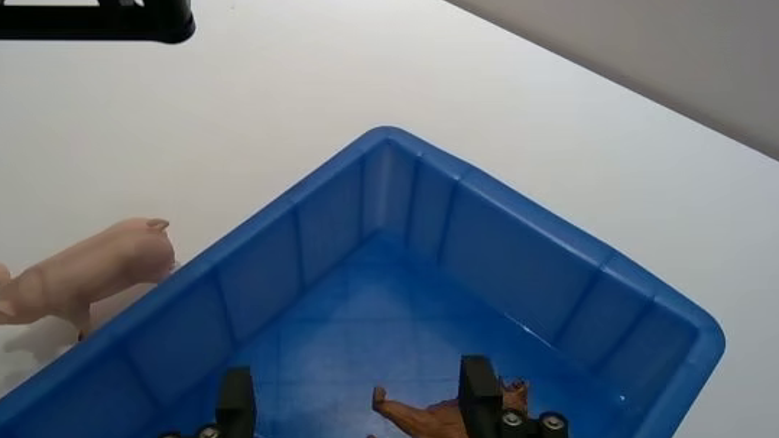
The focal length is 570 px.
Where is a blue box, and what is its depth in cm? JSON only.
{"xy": [395, 265], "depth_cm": 32.0}
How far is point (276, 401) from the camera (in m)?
0.273
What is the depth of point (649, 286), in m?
0.233
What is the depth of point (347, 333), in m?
0.294
